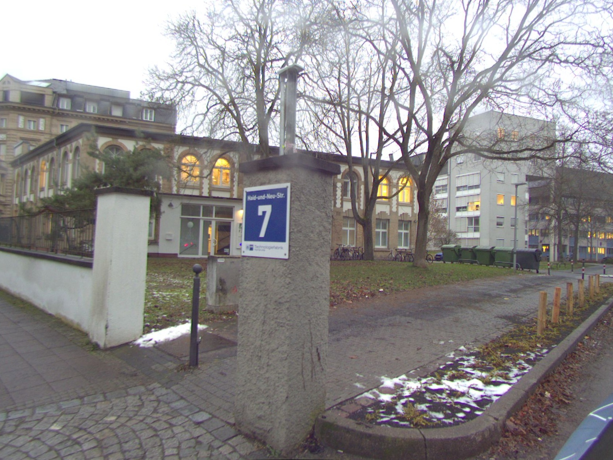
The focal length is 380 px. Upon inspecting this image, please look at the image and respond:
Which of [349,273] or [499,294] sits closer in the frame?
[499,294]

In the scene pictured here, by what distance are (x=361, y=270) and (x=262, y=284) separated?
6244 mm

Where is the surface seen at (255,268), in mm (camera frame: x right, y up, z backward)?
(-2083, -1503, -15599)

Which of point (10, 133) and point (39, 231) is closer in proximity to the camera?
point (39, 231)

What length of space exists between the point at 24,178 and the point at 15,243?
1237 inches

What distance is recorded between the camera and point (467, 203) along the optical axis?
57.1m

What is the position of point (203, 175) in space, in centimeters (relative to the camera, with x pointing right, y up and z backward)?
(-698, 353, -2553)

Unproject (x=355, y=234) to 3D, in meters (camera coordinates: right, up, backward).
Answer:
(3.84, -0.35, -29.77)

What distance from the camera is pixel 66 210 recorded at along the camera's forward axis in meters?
6.46

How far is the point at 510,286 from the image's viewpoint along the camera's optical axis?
1203 centimetres

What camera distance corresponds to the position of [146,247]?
16.1 feet

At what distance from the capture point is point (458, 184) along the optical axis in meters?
58.9

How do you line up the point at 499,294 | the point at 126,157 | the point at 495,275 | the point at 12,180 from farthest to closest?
1. the point at 12,180
2. the point at 126,157
3. the point at 495,275
4. the point at 499,294

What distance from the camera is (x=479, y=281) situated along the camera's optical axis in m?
13.3

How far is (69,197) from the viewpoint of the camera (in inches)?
658

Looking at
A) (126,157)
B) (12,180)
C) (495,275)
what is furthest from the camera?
(12,180)

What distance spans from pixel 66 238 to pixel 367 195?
63.7ft

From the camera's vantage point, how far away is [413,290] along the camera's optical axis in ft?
34.1

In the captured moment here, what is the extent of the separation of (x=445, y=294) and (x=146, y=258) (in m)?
7.30

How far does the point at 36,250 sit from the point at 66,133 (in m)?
21.7

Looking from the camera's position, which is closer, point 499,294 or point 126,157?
point 499,294

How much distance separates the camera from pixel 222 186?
26.2 metres

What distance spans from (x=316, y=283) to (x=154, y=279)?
447cm
